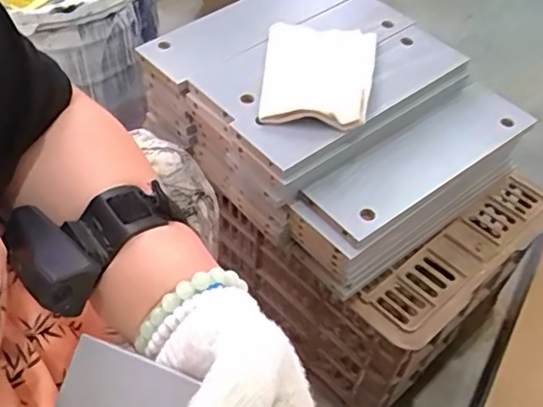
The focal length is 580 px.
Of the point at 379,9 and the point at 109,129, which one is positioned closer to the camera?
the point at 109,129

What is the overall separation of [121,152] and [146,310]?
110 mm

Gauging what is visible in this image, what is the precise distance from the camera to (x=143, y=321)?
290 millimetres

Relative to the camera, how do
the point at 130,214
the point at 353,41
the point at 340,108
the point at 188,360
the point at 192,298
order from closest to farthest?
the point at 188,360
the point at 192,298
the point at 130,214
the point at 340,108
the point at 353,41

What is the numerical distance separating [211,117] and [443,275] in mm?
304

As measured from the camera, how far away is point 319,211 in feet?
1.858

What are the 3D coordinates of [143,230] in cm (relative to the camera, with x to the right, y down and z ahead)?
(-7.1, 1.5, 31.5)

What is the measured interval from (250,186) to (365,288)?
0.164 meters

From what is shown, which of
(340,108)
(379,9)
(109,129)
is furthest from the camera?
(379,9)

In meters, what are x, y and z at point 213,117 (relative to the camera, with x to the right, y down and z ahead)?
(-0.061, -0.088, 0.600)

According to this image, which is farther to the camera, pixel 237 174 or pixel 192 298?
pixel 237 174

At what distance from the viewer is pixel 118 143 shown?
1.189 feet

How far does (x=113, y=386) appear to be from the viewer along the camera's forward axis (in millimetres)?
270

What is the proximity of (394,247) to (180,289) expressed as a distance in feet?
1.302

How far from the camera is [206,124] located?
2.052 ft

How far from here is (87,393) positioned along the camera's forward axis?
0.277 m

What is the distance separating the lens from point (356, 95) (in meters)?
0.591

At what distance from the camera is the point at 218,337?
0.240 m

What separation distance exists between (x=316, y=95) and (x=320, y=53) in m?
0.070

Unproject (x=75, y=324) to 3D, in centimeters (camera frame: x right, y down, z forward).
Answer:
(-14.0, 8.7, 40.2)

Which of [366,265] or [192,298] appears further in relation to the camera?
[366,265]

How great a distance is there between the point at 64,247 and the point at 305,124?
0.327 metres

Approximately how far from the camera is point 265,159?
0.553 metres
